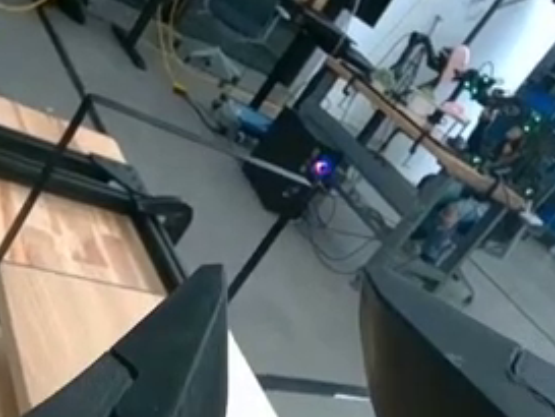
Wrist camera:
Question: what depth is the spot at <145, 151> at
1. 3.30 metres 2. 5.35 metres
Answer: 1

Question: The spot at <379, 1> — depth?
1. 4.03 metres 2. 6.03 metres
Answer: 1

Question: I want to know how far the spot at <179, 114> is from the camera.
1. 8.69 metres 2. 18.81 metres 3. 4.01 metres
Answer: 3

